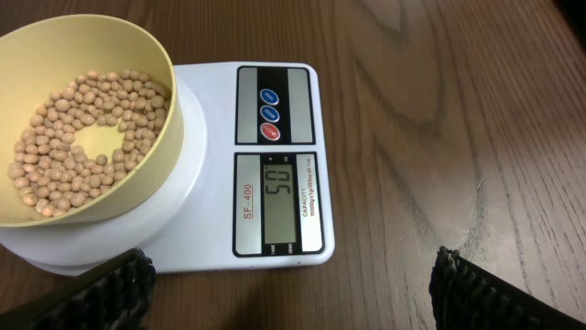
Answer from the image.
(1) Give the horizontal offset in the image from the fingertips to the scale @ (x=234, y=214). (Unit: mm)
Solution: Left 37 mm
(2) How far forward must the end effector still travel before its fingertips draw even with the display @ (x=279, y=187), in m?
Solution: 0.098 m
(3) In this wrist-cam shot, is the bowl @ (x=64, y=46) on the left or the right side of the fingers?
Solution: Left
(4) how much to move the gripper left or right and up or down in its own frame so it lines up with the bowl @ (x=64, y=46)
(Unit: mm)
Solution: Left 138 mm; up 59 mm
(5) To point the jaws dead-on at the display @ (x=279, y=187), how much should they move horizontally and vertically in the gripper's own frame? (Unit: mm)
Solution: Left 9 mm; down 27 mm
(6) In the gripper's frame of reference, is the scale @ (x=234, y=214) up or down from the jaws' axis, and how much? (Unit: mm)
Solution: Down 37 mm
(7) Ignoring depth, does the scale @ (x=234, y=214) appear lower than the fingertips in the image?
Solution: No
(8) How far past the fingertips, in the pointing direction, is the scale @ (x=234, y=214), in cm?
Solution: 8.2 cm
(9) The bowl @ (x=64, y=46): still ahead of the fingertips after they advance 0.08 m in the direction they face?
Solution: Yes
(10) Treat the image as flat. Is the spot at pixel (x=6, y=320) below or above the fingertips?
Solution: Below
